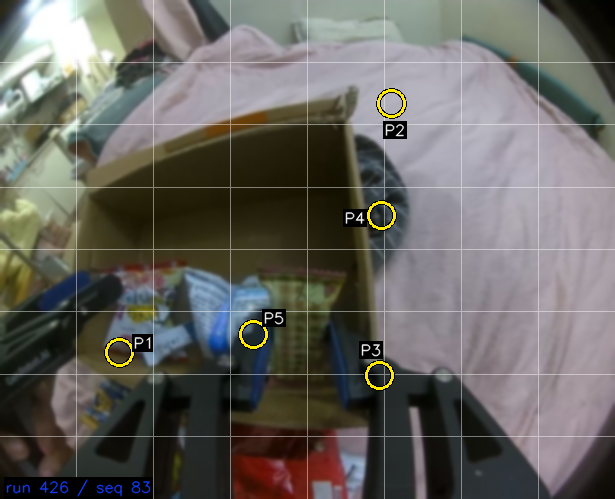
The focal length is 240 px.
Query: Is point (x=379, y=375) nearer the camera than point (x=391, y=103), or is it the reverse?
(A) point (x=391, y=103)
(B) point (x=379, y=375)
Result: B
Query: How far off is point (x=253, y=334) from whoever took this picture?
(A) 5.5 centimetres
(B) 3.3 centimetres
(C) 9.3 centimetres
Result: C
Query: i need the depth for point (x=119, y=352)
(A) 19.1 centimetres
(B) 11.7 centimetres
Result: A
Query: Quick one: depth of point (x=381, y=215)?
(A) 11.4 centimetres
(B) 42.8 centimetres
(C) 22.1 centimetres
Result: C
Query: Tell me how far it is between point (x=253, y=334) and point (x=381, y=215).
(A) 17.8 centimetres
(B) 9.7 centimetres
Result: A
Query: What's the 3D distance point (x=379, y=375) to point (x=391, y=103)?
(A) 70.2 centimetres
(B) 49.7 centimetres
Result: B
